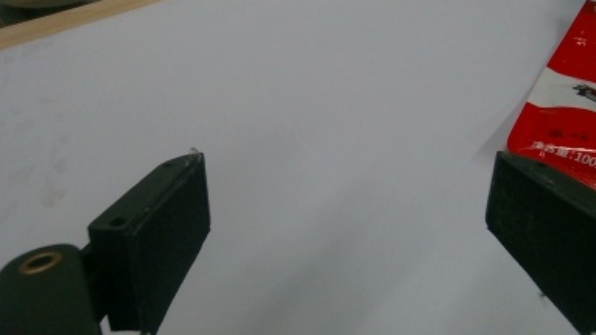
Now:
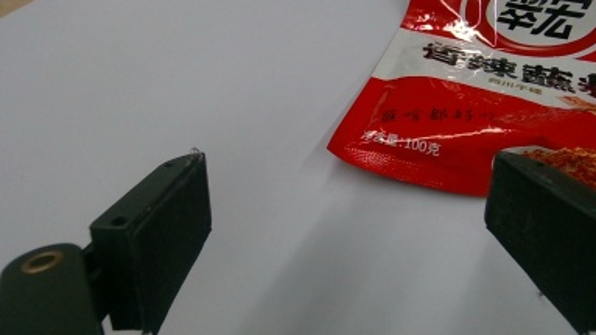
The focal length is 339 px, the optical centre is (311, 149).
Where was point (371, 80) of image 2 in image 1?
[527, 104]
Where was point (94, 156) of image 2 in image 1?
[283, 115]
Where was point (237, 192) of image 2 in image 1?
[415, 167]
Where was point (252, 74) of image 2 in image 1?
[415, 78]
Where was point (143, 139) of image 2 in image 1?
[325, 110]
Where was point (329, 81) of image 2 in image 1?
[485, 98]
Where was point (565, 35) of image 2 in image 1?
out of view
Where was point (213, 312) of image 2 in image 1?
[407, 255]
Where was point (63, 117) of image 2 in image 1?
[250, 79]
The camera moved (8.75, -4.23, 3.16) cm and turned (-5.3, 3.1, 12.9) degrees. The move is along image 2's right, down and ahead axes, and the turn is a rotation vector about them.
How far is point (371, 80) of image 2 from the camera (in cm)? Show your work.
Same point in image 1: (527, 104)
Lens distortion: small
Without the rotation = (527, 104) rotated by (5.3, -3.1, -12.9) degrees = (488, 29)
Parallax in x = 488 - 371 = 117 px
Pixels from centre = 488 - 311 = 177 px
Depth = (focal length * move right - pixels from centre * move ahead) / parallax = (339 * 8.75 - 177 * 3.16) / 117 = (2966.25 - 559.32) / 117 = 2406.93 / 117 = 20.6 cm
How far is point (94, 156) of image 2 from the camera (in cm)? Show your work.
Same point in image 1: (283, 115)
Lens distortion: small
Without the rotation = (283, 115) rotated by (5.3, -3.1, -12.9) degrees = (253, 92)
Parallax in x = 253 - 94 = 159 px
Pixels from centre = 253 - 311 = -58 px
Depth = (focal length * move right - pixels from centre * move ahead) / parallax = (339 * 8.75 - (-58) * 3.16) / 159 = (2966.25 - (-183.28)) / 159 = 3149.53 / 159 = 19.8 cm
